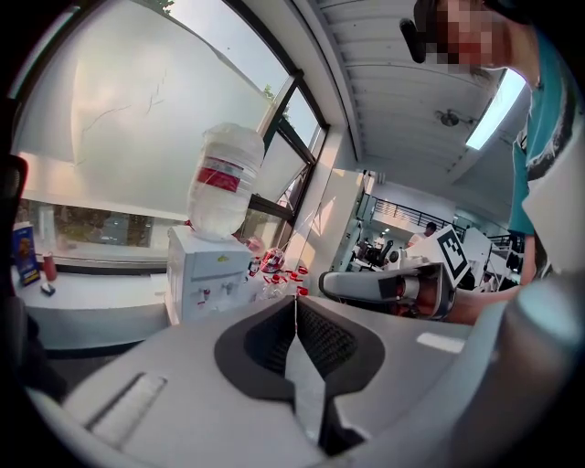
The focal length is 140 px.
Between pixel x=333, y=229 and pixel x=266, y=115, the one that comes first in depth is pixel x=266, y=115.
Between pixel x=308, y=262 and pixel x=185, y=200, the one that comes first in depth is pixel x=185, y=200.
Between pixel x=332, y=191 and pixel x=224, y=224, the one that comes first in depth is pixel x=224, y=224.
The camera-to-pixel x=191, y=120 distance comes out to 609mm.
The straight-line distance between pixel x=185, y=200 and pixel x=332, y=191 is 1523mm.
